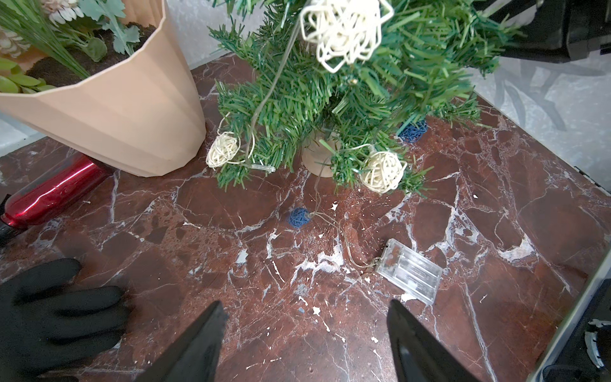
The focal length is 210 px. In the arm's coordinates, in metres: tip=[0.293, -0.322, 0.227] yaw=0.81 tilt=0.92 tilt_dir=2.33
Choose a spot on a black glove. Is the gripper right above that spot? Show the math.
Black glove: at (58, 328)
Going straight down, the gripper lands at: (294, 304)
Gap right in the picture ≈ -0.272 m
Gap up in the picture ≈ -0.022 m
Picture right, in the arm's axes = (cos(yaw), sin(yaw)) = (cos(0.81), sin(0.81)) = (0.689, 0.724)
Picture up, in the arm's axes = (-sin(yaw), cos(yaw)) = (-0.724, 0.689)
Move = gap right × picture right + gap up × picture up = -0.272 × (0.689, 0.724) + (-0.022) × (-0.724, 0.689) = (-0.171, -0.212) m
Target = tip + move = (0.293, -0.322) + (-0.171, -0.212) = (0.122, -0.534) m
Distance to move = √((-0.171)² + (-0.212)²) = 0.272 m
Lined up (within 0.02 m)? 0.272 ≥ 0.02, so no
